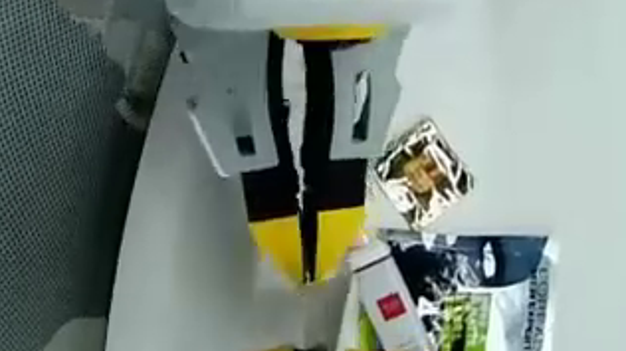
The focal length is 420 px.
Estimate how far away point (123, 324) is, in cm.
25.1
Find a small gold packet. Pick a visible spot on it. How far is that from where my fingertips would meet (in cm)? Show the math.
Where the fingertips would meet: at (358, 335), depth ≈ 12.8 cm
Small gold packet: at (420, 169), depth ≈ 29.5 cm
Forward = object depth - fingertip depth = 29.5 - 12.8 = 16.7 cm
Right of the fingertips ≈ 5.8 cm
Down from the fingertips ≈ -5.2 cm
Total distance = √(forward² + right² + down²) = √(16.7² + 5.8² + (-5.2)²) = 18.4 cm
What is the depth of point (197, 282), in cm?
26.3
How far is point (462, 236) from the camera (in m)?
0.283
